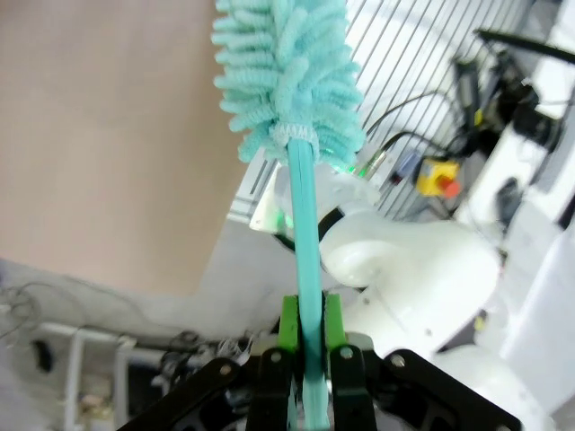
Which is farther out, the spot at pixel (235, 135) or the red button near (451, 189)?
The red button near (451, 189) is more distant.
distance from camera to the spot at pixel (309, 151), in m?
0.127 m or so.
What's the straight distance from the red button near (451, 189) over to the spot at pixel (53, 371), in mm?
It comes to 2514 mm.
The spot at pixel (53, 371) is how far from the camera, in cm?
Looks like 167.1 cm.
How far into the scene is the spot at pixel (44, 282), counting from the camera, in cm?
Around 133.9 cm.
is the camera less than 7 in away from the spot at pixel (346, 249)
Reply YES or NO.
NO
